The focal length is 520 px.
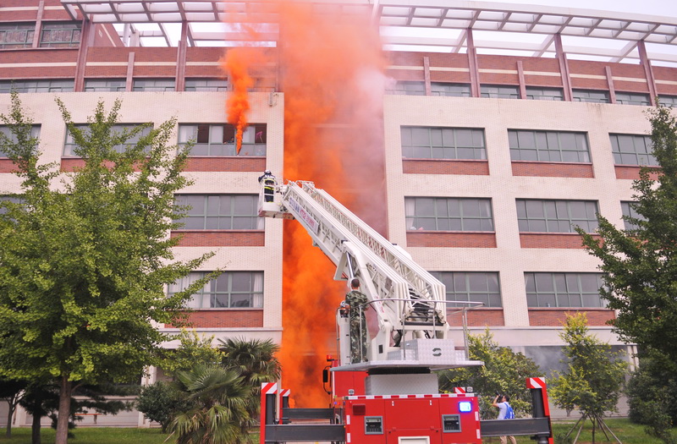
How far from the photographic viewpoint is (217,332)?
2264cm

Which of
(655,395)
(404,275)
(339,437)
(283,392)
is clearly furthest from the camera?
(655,395)

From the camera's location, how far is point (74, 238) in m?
10.4

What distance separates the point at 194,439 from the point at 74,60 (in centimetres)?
2343

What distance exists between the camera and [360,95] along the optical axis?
86.1ft

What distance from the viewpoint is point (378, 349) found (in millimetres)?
8492

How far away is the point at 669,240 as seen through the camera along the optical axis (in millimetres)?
13023

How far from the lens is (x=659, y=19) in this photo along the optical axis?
27.9m

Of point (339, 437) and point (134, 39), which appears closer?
point (339, 437)

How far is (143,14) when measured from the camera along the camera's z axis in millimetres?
26859

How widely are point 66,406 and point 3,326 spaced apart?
238cm

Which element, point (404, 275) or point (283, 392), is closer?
point (404, 275)

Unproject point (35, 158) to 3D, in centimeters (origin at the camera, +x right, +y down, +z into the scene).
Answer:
(-742, -155, 1269)

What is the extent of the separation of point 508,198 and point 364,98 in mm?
8684

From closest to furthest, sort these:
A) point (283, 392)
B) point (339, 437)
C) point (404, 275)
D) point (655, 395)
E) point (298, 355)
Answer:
point (339, 437) < point (404, 275) < point (283, 392) < point (655, 395) < point (298, 355)

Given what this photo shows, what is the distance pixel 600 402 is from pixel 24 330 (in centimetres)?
1426

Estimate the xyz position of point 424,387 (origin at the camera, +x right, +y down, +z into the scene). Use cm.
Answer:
(134, 259, 812)

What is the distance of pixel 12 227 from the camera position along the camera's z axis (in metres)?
11.9

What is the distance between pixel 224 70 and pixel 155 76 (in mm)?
3684

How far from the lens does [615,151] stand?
27.1 m

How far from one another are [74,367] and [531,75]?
26.6 meters

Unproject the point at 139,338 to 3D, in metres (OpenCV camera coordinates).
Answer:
(-4.53, 2.66, 11.80)

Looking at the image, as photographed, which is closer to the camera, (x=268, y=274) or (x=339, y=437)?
(x=339, y=437)
